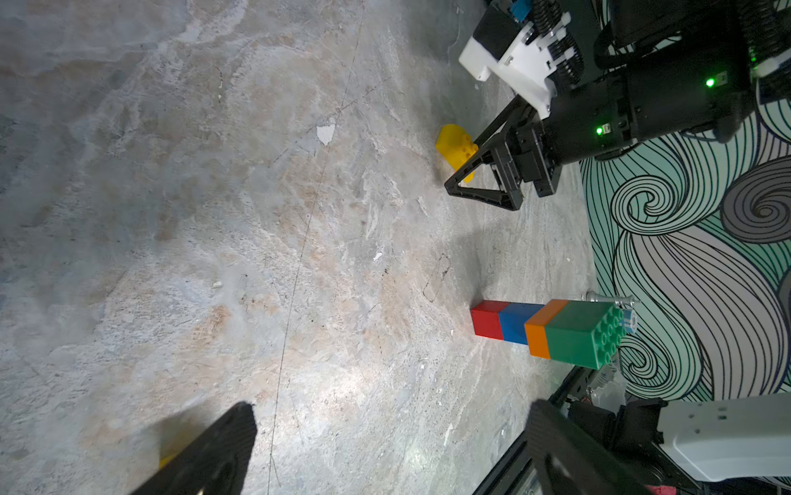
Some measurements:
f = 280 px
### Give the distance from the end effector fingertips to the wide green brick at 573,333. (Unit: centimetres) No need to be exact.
Around 22 cm, I'd say.

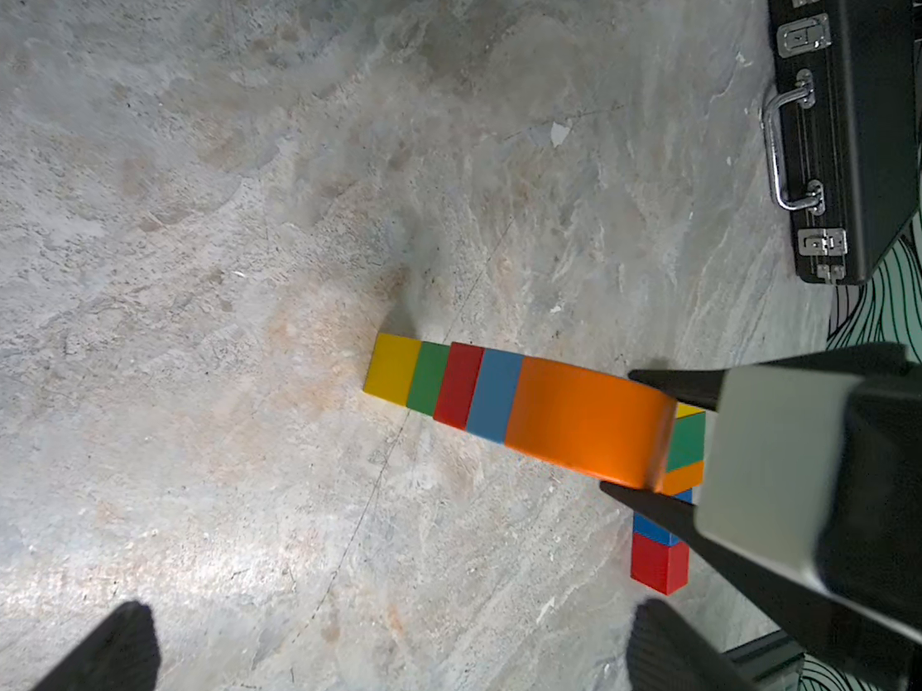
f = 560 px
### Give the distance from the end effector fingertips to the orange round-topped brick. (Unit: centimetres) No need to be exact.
Around 11 cm, I'd say.

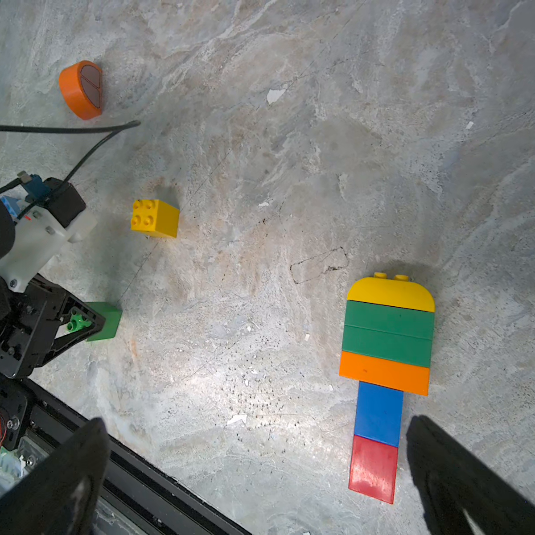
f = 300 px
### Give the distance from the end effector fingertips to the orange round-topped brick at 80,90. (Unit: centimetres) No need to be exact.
Around 45 cm, I'd say.

